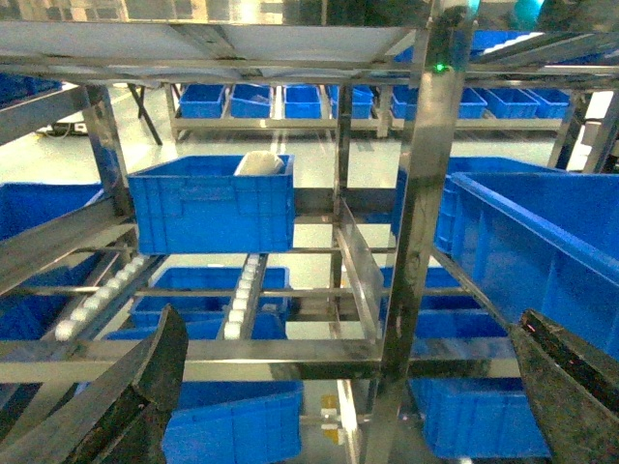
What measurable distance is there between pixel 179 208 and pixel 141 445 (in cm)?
72.8

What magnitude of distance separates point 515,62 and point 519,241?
261mm

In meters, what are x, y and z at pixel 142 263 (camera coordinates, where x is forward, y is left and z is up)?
(0.789, 0.361, -0.049)

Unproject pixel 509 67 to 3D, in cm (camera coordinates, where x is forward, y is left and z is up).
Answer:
(58.9, -28.5, 26.1)

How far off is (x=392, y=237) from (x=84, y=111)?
96.2 centimetres

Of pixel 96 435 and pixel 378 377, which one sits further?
pixel 378 377

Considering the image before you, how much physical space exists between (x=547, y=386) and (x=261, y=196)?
2.310 feet

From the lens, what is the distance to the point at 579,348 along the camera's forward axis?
80 mm

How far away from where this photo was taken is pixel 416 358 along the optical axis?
1.650 ft

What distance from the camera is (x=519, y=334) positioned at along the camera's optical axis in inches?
3.92

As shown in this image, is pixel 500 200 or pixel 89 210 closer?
pixel 500 200

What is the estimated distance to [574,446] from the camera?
0.081m

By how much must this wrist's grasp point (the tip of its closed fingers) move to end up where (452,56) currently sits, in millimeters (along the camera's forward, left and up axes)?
(220, -99, 173)

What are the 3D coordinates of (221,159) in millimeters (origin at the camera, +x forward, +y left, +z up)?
(1143, 289, 232)

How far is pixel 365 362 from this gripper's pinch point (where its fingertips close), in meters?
0.424

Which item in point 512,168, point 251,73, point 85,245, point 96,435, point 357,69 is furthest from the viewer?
point 512,168

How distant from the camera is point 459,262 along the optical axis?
2.453ft

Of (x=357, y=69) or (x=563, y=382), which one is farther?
(x=357, y=69)

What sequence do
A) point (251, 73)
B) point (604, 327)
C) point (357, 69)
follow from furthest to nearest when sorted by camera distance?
point (251, 73) → point (357, 69) → point (604, 327)

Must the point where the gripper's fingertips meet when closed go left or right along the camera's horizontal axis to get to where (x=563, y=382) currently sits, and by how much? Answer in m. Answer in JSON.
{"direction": "right", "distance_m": 0.043}

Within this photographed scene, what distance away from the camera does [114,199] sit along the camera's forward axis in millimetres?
1134

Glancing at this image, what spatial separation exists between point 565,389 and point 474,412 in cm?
80.1

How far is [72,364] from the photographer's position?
49.4 centimetres

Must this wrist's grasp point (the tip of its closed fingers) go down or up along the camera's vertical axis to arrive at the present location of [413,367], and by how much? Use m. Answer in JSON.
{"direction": "down", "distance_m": 0.145}

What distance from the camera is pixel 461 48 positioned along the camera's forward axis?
12.52 inches

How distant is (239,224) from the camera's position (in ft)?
2.556

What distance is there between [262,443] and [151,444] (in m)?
0.782
